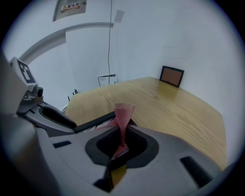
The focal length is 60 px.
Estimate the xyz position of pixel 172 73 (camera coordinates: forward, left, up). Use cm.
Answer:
(28.4, -31.2, 14.9)

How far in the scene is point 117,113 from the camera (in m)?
0.102

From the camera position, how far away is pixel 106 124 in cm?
12.4

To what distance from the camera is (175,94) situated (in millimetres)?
224

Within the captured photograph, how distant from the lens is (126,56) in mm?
639

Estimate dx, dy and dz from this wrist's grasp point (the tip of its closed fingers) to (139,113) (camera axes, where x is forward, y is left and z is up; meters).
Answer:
(0.050, -0.054, 0.006)

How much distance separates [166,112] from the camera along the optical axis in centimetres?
14.8

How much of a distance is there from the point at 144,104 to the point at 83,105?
225 millimetres

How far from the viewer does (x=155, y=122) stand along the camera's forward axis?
0.128m

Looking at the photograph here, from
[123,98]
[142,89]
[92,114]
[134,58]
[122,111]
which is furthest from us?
[134,58]

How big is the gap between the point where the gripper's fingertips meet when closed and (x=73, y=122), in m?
0.121

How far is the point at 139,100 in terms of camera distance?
0.204m

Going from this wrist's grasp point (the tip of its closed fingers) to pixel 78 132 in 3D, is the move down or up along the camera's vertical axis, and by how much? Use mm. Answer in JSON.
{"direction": "down", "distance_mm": 28}

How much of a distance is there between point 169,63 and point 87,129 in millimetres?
514

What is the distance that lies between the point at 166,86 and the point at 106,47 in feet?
2.874

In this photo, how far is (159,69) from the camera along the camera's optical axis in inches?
14.31

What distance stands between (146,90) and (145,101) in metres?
0.083

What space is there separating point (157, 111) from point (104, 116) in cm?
15.2

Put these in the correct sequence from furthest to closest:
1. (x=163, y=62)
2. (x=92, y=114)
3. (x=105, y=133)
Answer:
(x=163, y=62), (x=92, y=114), (x=105, y=133)

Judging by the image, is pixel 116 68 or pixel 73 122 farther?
pixel 116 68

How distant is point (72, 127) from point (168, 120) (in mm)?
253

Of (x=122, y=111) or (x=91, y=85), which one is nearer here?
(x=122, y=111)

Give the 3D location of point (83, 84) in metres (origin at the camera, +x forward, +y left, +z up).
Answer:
(0.763, 0.591, 0.194)

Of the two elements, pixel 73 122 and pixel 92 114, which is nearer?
pixel 73 122

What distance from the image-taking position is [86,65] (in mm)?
659

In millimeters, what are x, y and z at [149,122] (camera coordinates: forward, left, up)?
(132, -67, -63)

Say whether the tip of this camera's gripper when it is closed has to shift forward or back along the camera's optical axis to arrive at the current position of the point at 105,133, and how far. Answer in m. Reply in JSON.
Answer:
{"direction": "back", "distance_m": 0.040}
